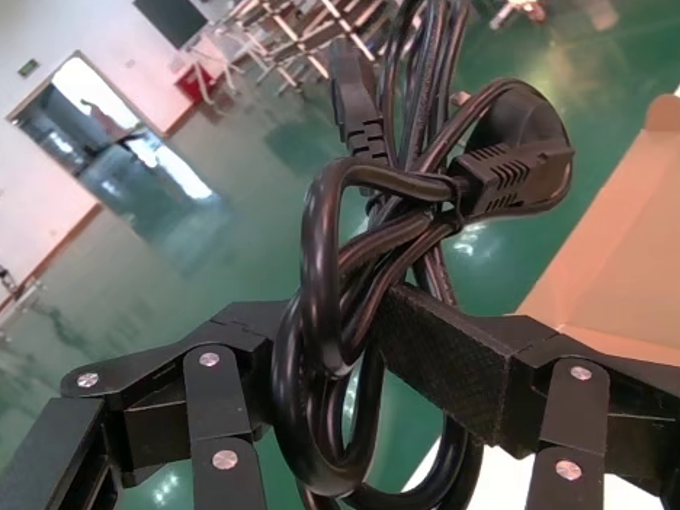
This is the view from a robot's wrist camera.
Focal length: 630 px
Question: dist the spot at pixel [282, 16] to the spot at pixel [487, 29] in m? Roughly is fine. Digits only.
Answer: 1.5

Question: Looking at this photo, what's the depth of the spot at pixel [2, 156] in m? Roughly is fine. Digits only.
Answer: 5.9

Question: how far away is the spot at pixel [220, 281] from the camera in this shot
[m] Roughly is fine. Digits only.
Answer: 3.4

